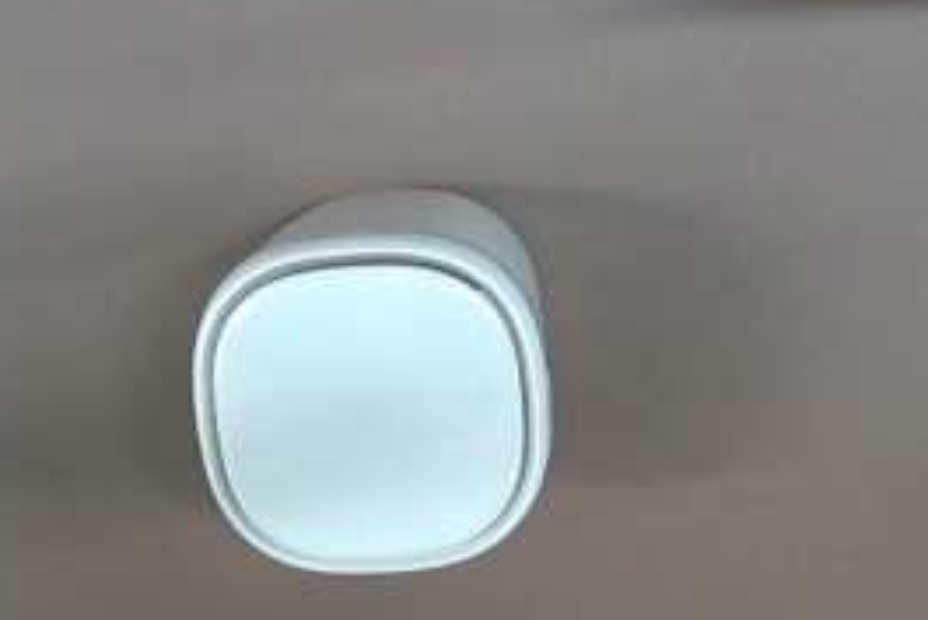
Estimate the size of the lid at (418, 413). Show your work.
Physical size ≈ 12.7 cm
Opposite edges: (201, 413), (537, 413)
Size in the image = 537 − 201 = 336 px
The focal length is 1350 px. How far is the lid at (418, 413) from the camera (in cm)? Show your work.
Distance = focal length × physical size / size in the image = 1350 × 12.7 / 336 = 51.0 cm
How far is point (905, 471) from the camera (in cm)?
64.3
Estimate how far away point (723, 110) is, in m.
0.60
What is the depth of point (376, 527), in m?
0.52
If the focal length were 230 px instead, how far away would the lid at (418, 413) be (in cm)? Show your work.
Distance = focal length × physical size / size in the image = 230 × 12.7 / 336 = 8.7 cm
